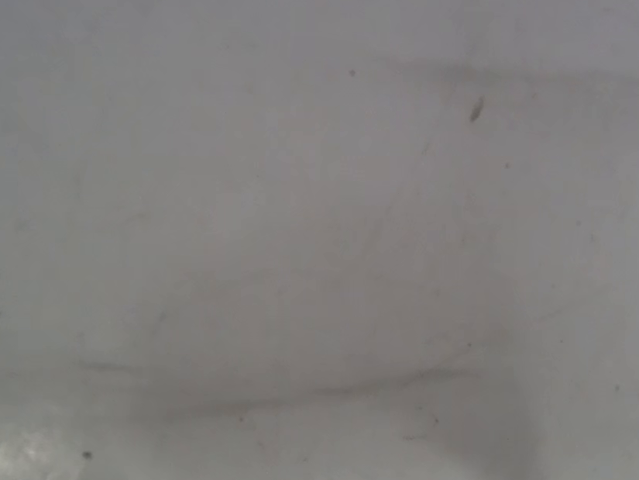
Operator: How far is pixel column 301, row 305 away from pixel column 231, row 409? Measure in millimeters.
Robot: about 21 millimeters
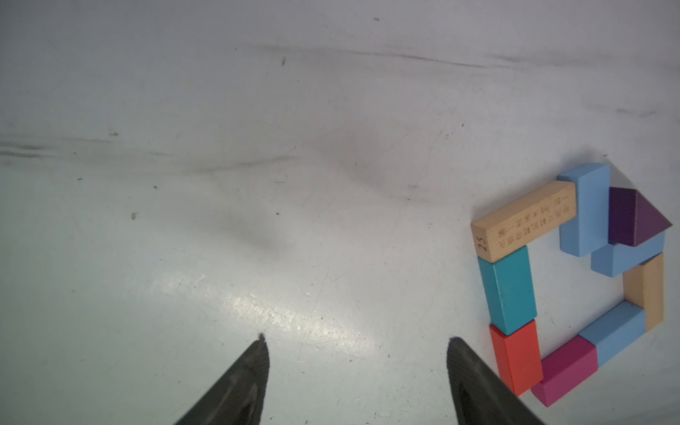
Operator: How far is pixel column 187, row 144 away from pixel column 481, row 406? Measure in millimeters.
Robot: about 148 millimeters
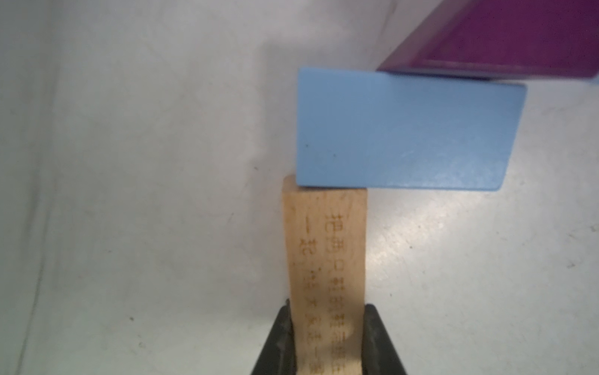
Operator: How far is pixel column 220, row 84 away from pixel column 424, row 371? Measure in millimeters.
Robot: about 136 millimeters
